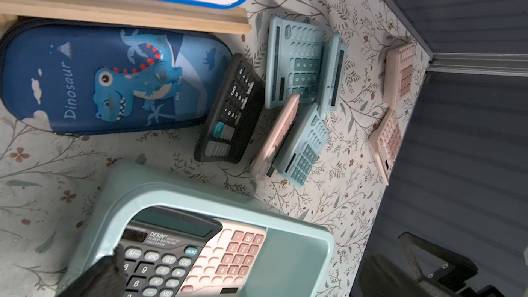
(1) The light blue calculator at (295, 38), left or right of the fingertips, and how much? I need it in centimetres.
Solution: 8.7 cm right
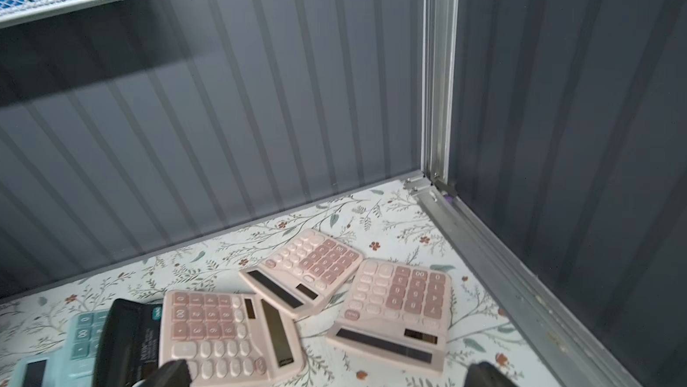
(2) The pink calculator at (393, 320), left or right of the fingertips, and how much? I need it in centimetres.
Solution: 7.3 cm right
